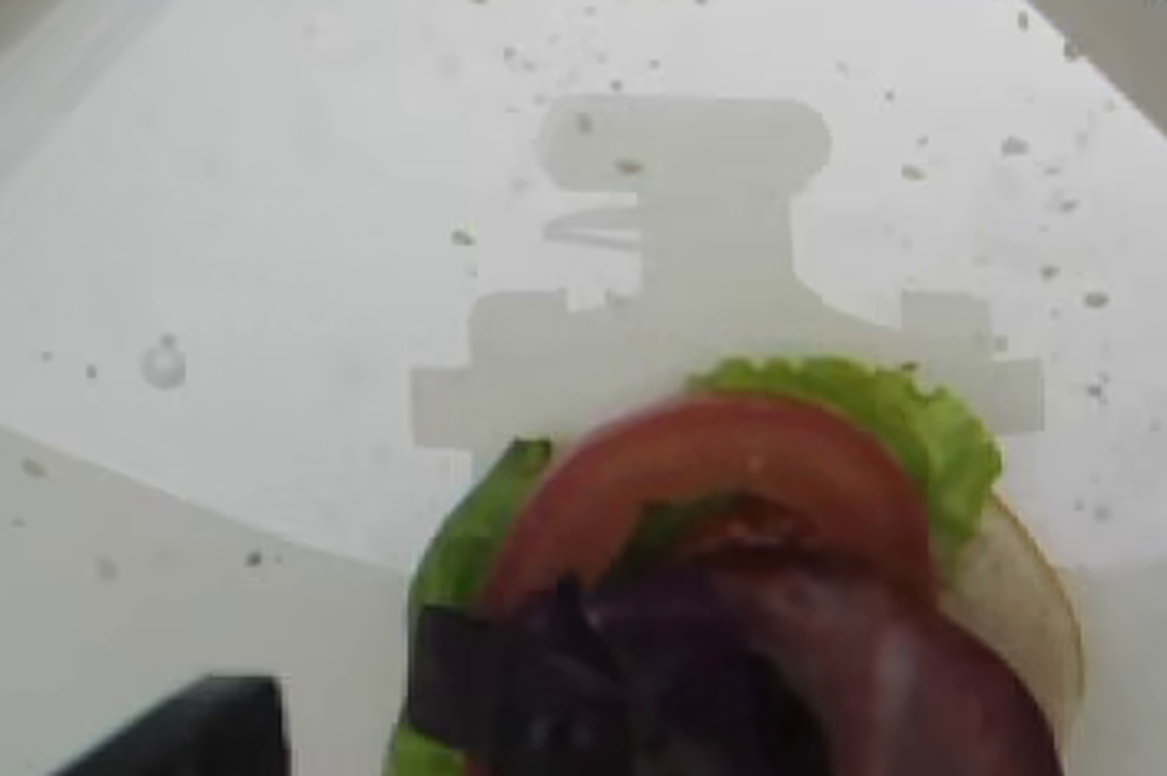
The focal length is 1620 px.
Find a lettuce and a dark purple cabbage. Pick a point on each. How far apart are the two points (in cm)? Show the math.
Lettuce: at (929, 432), depth ~ 21.2 cm
Dark purple cabbage: at (618, 708), depth ~ 17.9 cm
Offset in the image plane ~ 4.7 cm
Depth offset = 21.2 - 17.9 = 3.3 cm
Distance = sqrt(offset in the image plane**2 + depth offset**2) = sqrt(4.7**2 + 3.3**2) = 5.7 cm
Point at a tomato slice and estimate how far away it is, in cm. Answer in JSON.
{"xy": [790, 452], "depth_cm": 20.4}
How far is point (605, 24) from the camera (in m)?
0.219
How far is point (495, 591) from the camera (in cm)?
20.6
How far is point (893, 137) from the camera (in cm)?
22.4
